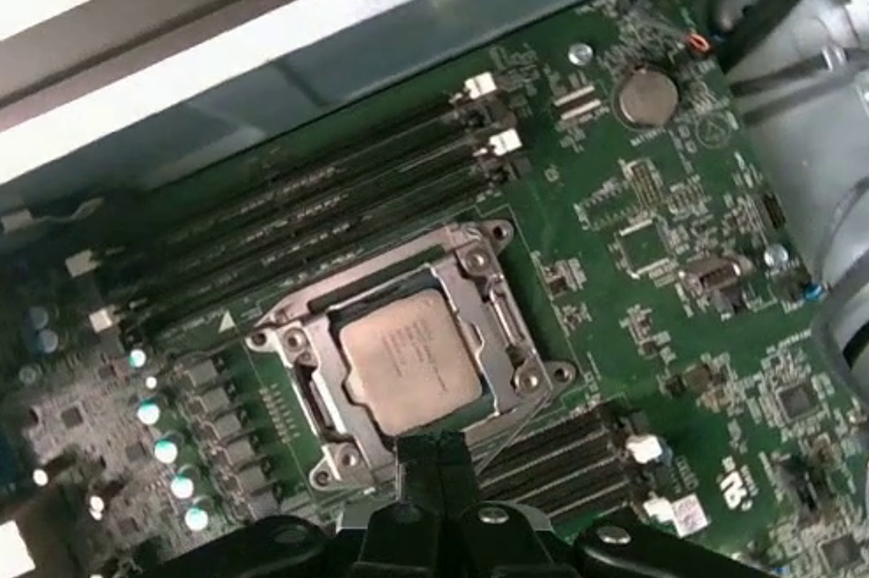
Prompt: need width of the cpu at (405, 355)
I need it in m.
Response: 0.044

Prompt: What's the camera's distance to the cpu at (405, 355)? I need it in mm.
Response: 242

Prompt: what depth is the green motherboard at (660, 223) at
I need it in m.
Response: 0.250

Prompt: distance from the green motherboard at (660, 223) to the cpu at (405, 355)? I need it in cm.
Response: 10.2

